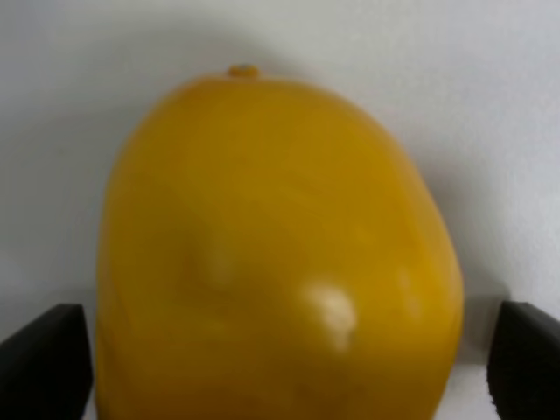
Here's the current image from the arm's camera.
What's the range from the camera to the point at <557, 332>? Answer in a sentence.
Looking through the camera, the point at <557, 332> is about 102 millimeters away.
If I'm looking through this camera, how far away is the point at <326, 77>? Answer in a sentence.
The distance from the camera to the point at <326, 77> is 113 millimeters.
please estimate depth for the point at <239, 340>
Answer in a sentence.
The point at <239, 340> sits 80 millimeters from the camera.
